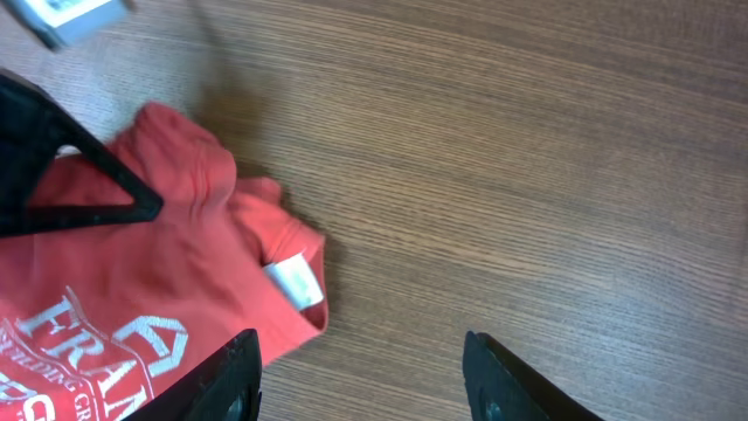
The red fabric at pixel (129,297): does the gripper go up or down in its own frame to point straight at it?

Down.

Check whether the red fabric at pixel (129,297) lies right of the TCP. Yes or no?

No

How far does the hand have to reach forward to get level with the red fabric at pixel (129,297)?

Approximately 0.102 m.

